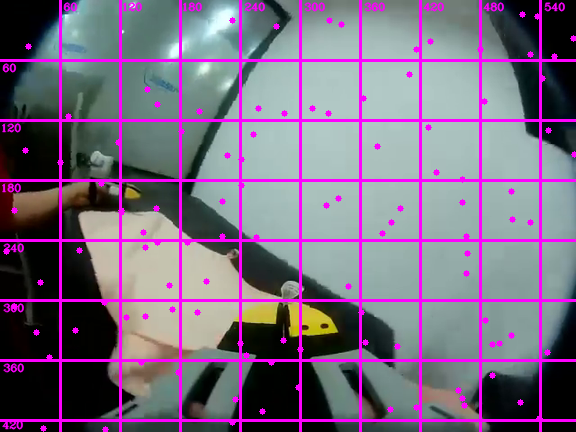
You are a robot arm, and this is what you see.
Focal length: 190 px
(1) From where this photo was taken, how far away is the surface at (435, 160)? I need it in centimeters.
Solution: Maybe 48.7 cm.
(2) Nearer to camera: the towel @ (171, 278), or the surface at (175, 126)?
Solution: Looks like the towel @ (171, 278).
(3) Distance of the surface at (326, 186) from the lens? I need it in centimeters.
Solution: Estimated at 67.8 cm.
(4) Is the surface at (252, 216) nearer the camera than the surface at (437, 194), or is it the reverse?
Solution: The surface at (437, 194).
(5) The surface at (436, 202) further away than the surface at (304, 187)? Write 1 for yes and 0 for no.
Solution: 0
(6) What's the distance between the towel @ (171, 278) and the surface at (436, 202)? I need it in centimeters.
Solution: It's about 75.5 cm.
